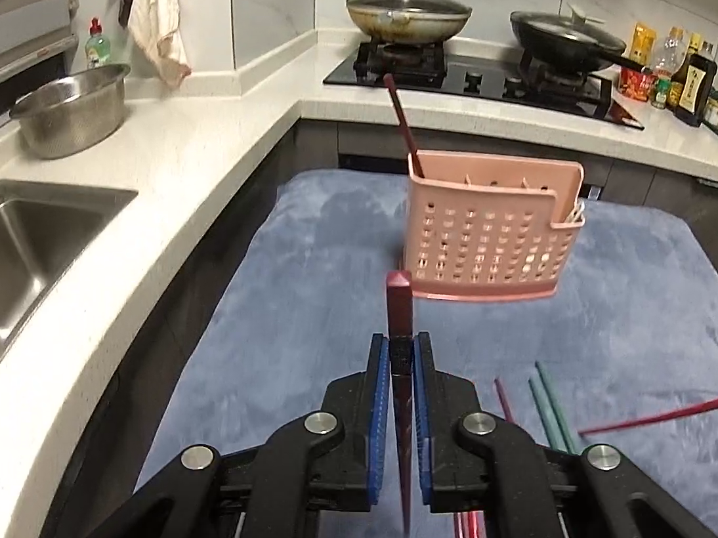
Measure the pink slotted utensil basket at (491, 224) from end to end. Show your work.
Actual size ≈ 16.1 cm
Edge pixels: (489, 301), (498, 155)
Size in the image = √((498 − 489)² + (301 − 155)²) = 146 px
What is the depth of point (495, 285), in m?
0.436
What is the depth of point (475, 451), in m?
0.068
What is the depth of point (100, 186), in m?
0.470
